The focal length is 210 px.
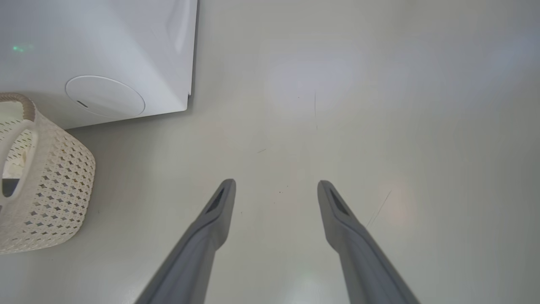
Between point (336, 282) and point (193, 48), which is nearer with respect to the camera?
point (336, 282)

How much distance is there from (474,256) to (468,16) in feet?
1.644

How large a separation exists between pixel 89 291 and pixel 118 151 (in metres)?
0.221

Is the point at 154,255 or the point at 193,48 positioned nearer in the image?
the point at 154,255

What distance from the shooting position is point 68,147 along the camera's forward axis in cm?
30.1

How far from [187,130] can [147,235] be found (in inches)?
7.11

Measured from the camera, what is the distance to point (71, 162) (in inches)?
11.89

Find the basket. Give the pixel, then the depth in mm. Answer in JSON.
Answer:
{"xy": [55, 181], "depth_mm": 273}

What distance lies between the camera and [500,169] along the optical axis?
0.296 m

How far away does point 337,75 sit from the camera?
395 millimetres

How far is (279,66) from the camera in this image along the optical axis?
0.419 meters

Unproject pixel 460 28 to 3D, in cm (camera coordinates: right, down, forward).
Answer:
(40.7, -26.3, 41.8)

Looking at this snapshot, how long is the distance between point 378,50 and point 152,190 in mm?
494

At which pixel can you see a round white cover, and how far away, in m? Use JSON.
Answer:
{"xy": [104, 96], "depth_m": 0.312}

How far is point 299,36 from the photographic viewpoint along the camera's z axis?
0.449 m

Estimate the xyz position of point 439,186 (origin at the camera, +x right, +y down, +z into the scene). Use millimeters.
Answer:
(247, 50, 296)

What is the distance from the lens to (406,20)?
0.442 metres

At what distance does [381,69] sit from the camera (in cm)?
39.2

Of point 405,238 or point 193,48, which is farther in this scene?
point 193,48
